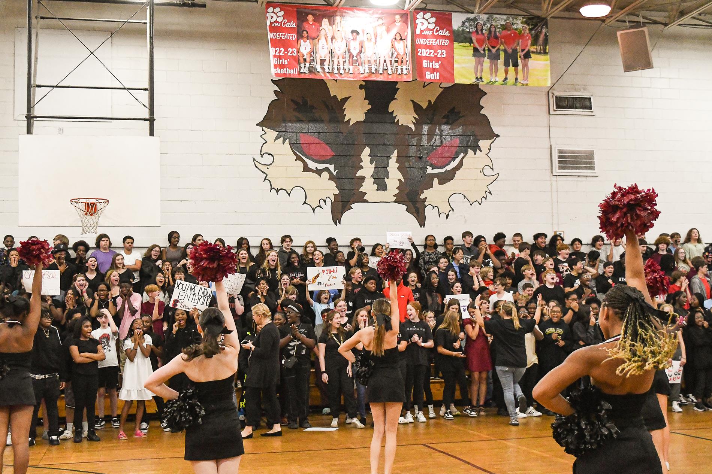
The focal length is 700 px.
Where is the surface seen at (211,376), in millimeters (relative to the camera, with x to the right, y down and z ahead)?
(-838, 811, 4043)

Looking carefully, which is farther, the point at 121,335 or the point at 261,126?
the point at 261,126

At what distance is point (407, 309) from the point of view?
10.8 meters

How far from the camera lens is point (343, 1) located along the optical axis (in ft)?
44.5

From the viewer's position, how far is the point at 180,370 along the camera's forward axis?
4027 mm

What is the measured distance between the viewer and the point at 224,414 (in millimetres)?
4059

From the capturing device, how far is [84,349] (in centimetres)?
923

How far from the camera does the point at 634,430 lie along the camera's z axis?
3045 mm

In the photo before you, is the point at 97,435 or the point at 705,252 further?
the point at 705,252

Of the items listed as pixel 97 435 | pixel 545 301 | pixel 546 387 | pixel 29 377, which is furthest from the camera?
pixel 545 301

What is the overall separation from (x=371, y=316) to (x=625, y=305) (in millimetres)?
6939

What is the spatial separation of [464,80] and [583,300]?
4.99 meters

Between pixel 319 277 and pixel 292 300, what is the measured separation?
1.00 m

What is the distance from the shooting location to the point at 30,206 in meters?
10.9

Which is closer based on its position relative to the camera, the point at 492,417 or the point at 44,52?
the point at 492,417

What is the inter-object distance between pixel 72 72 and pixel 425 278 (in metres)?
7.85

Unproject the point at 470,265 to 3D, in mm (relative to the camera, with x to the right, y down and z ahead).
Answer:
(2087, 524, 12719)

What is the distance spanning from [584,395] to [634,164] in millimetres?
14136

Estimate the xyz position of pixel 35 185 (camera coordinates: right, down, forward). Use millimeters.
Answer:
(-5049, -806, 10953)

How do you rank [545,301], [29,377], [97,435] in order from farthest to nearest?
[545,301] → [97,435] → [29,377]

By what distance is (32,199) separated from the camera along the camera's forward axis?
1092 centimetres

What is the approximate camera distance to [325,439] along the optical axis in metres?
9.00

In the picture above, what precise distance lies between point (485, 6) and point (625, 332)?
12181 millimetres
